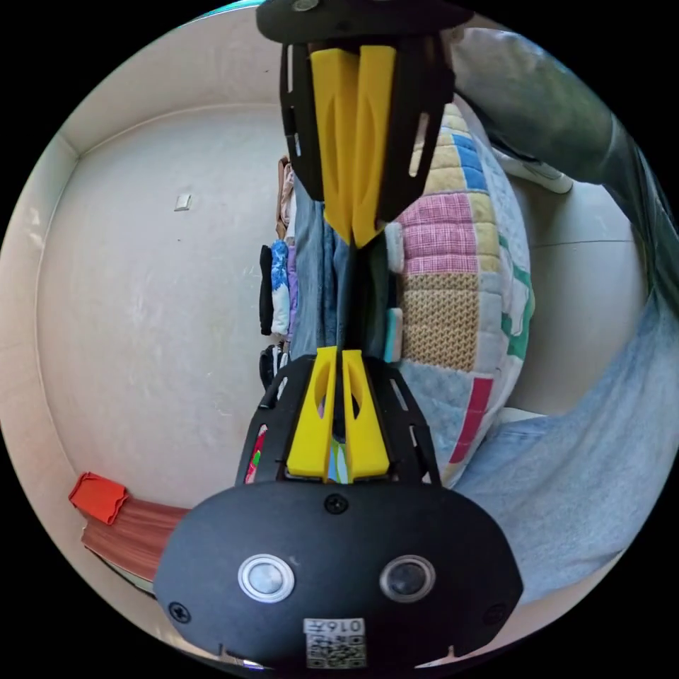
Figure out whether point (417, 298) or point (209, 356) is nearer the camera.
point (417, 298)
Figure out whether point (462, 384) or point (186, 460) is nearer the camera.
point (462, 384)
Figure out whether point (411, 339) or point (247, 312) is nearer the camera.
point (411, 339)
